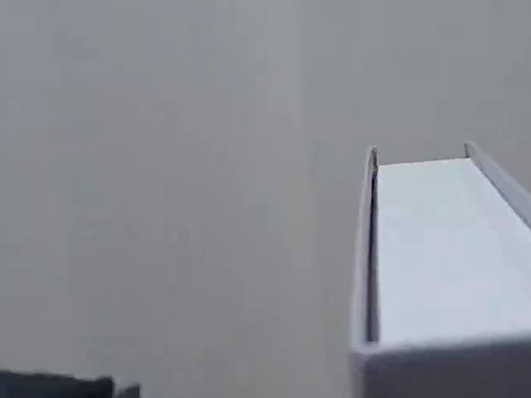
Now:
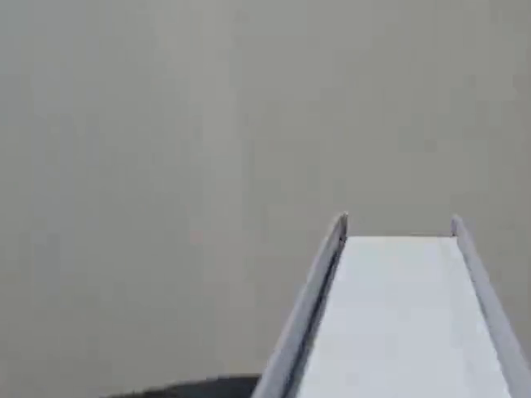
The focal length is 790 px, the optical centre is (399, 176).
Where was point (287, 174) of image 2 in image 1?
[350, 124]
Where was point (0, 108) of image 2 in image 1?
[77, 56]
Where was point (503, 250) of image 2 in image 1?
out of view
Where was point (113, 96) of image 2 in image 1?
[184, 46]
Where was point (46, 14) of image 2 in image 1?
out of view
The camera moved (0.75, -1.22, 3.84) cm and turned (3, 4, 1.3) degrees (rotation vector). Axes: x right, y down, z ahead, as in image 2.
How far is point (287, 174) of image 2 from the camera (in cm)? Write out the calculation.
In image 1: (350, 124)
Lens distortion: small
With the camera's turn undone = (350, 124) rotated by (-3, -4, -1.3) degrees = (294, 167)
Disparity in x = 294 − 287 = 7 px, too small to triangulate
Estimated depth ≈ 121.3 cm
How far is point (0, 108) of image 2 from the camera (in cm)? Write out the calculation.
In image 1: (77, 56)
Lens distortion: too large to triangulate
Estimated depth ≈ 130.4 cm
